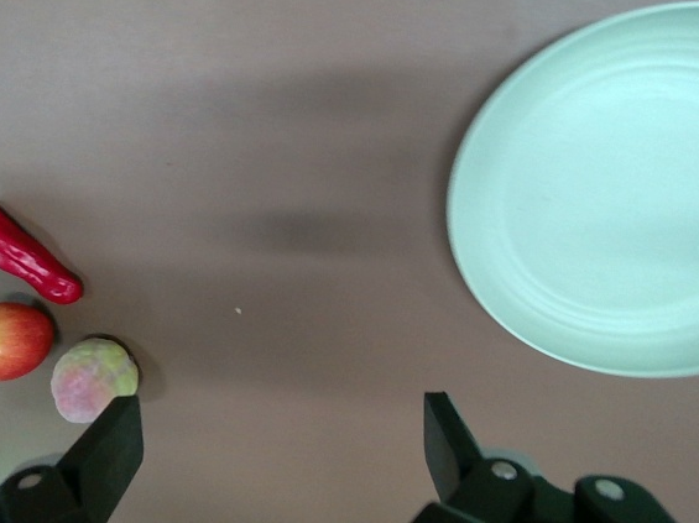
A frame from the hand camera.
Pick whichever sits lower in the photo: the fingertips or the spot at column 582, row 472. the spot at column 582, row 472
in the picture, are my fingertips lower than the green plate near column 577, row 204 yes
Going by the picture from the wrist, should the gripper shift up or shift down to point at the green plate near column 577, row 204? up
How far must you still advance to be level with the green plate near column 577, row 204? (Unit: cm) 14.9
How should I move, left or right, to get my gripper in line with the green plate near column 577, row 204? right
